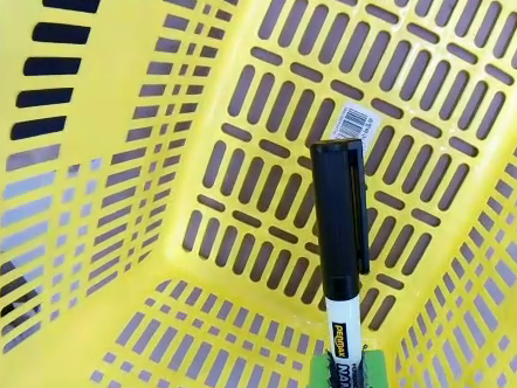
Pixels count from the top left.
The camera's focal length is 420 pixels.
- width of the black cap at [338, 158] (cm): 1.4
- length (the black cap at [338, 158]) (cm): 4.8
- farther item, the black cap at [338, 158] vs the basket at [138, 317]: basket
